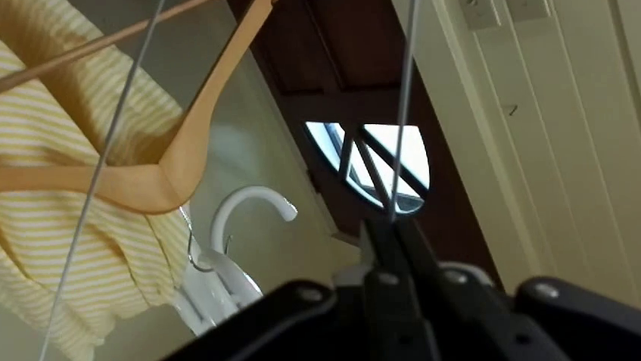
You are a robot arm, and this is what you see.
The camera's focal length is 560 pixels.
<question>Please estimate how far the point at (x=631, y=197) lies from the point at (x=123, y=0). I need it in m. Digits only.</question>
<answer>1.65</answer>
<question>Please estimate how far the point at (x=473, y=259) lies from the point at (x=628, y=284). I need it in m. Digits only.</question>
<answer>0.42</answer>
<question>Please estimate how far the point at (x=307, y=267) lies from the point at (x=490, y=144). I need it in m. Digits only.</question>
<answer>1.34</answer>
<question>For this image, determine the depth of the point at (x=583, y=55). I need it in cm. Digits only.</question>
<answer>88</answer>
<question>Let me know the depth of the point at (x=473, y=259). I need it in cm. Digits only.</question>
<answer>145</answer>
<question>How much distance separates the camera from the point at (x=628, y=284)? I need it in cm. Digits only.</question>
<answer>107</answer>
